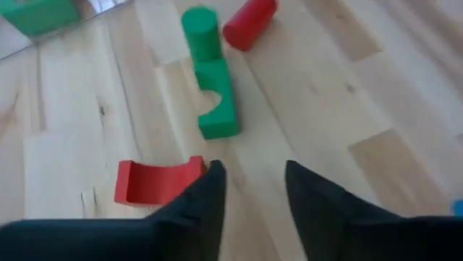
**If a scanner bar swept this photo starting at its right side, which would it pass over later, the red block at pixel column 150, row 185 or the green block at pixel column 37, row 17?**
the green block

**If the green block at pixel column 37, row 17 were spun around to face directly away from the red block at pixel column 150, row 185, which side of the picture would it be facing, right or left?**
left

